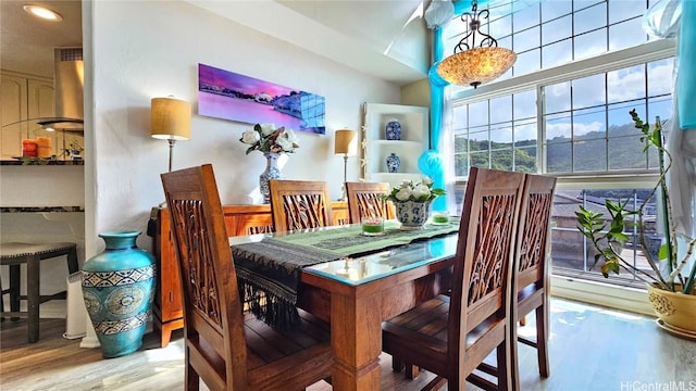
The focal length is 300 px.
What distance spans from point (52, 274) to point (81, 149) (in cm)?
134

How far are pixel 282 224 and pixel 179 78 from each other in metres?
1.53

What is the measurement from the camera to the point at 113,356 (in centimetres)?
176

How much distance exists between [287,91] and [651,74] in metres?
3.07

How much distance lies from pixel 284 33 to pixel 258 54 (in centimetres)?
32

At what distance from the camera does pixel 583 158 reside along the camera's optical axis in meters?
2.73

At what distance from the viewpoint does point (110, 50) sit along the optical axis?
2020 mm

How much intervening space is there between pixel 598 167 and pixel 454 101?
5.13 feet

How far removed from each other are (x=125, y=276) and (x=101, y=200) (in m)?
0.62

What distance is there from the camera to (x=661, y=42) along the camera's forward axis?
2.29m

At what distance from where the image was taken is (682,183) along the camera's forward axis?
204 centimetres

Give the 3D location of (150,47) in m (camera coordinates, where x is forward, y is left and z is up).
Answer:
(2.20, 1.44, 1.08)

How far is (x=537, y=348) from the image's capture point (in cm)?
155

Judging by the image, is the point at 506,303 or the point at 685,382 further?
the point at 685,382

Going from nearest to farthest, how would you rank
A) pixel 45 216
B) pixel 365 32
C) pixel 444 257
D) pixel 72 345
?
pixel 444 257 → pixel 72 345 → pixel 45 216 → pixel 365 32

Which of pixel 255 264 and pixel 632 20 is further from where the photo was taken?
pixel 632 20

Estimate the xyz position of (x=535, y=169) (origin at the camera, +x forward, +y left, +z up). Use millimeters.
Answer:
(2975, -1848, 252)

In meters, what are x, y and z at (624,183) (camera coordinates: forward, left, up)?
(2.46, -2.26, 0.10)

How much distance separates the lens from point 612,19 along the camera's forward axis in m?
2.59

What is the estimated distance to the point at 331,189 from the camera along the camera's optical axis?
3342 mm

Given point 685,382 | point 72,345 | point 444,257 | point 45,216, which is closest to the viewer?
point 444,257

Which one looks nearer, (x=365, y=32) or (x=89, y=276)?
(x=89, y=276)

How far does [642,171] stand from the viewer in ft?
7.86
